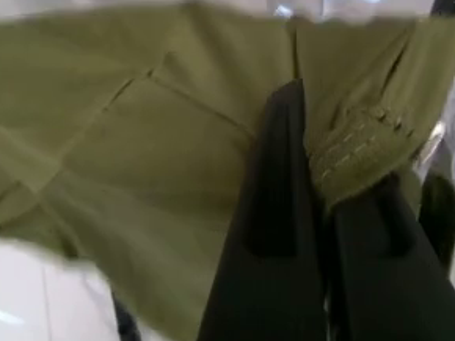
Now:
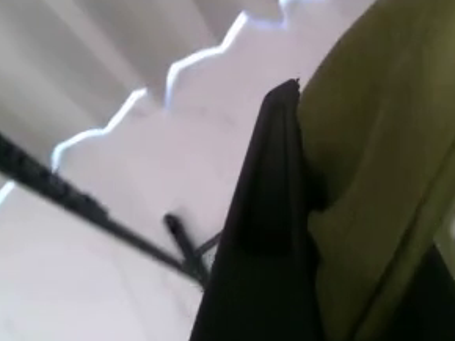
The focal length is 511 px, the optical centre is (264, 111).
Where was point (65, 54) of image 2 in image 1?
[48, 2]
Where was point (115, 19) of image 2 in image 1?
out of view
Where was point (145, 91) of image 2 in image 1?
hidden
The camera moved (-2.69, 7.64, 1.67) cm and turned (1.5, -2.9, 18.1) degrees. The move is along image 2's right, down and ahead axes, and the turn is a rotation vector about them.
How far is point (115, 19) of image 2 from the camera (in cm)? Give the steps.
In image 1: out of view, so can't triangulate
Depth ≈ 127.1 cm
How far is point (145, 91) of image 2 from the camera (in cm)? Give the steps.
In image 1: hidden, so can't triangulate
Depth ≈ 143.9 cm
